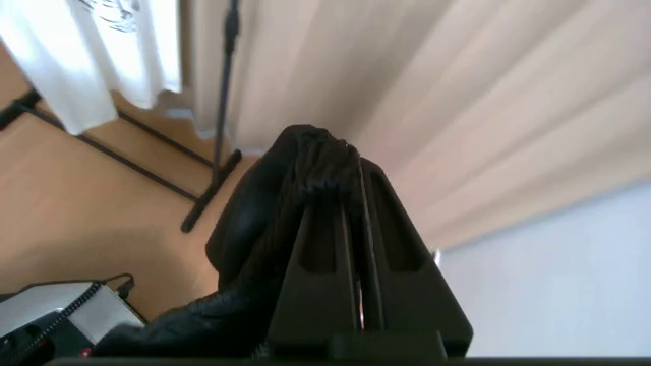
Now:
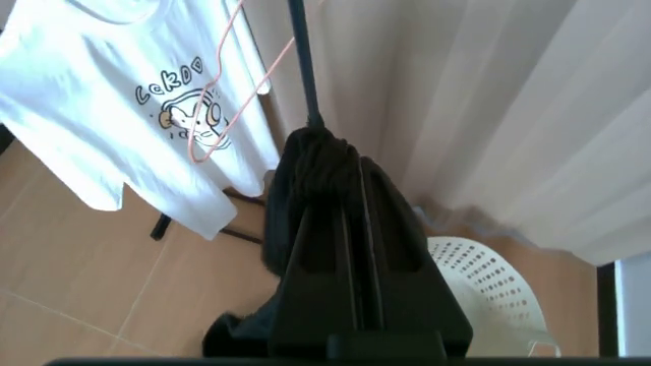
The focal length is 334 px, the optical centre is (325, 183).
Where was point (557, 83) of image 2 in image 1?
[432, 70]
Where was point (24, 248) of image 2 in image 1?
out of view
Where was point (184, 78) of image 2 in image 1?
out of view
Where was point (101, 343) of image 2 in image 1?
out of view
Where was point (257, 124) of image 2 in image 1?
[167, 27]
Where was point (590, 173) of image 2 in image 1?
[437, 163]
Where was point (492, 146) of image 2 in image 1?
[374, 117]
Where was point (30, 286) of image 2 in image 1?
out of view
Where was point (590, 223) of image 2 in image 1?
[429, 213]
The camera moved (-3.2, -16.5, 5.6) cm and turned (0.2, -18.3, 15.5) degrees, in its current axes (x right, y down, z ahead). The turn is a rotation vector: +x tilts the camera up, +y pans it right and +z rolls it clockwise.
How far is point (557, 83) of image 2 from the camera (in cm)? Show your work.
Match in image 1: (432, 70)
Lens distortion: small
Corrected for the turn = (432, 70) rotated by (-0.2, 18.3, -15.5) degrees = (523, 10)
Disparity in y = 10 − 83 = -73 px
Pixels from centre = 10 − 183 = -173 px
Depth = (focal length × move down − pixels from centre × move ahead) / disparity = (334 × (-16.5) − (-173) × 5.6) / (-73) = (-5511 − (-968.8)) / (-73) = -4542.2 / (-73) = 62.2 cm
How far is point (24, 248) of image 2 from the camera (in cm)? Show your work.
Match in image 1: out of view, so can't triangulate
Depth ≈ 142.0 cm
